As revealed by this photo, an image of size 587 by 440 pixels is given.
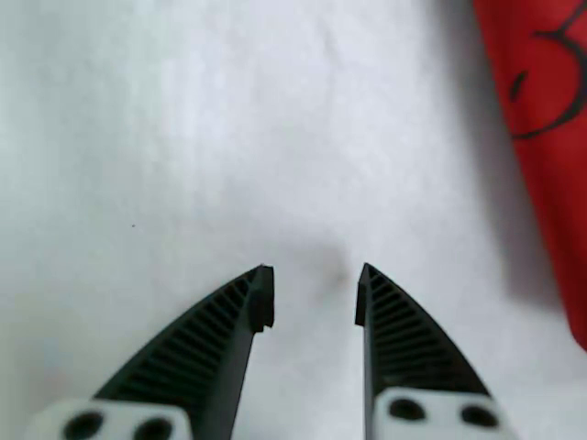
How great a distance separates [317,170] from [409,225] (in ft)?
0.133

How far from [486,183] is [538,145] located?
0.022 metres

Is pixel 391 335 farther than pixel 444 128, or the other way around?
pixel 444 128

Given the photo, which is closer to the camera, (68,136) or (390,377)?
(390,377)

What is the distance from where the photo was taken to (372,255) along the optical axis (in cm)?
15.9

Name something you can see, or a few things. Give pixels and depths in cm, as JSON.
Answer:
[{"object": "red shirt", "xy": [541, 110], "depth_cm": 13.4}]

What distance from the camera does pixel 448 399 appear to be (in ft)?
0.248

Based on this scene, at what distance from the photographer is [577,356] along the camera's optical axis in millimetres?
165

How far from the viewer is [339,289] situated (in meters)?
0.161

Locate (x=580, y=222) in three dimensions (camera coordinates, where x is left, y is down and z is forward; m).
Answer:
(-0.097, 0.003, 0.137)

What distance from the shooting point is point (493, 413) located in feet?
0.241

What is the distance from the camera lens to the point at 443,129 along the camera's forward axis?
151 millimetres

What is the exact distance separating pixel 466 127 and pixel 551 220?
0.043 meters

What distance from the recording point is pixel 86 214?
6.22 inches

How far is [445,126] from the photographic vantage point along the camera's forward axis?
0.150m

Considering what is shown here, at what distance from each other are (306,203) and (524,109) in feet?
0.258

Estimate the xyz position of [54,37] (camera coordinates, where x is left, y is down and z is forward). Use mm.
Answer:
(80, -62, 145)
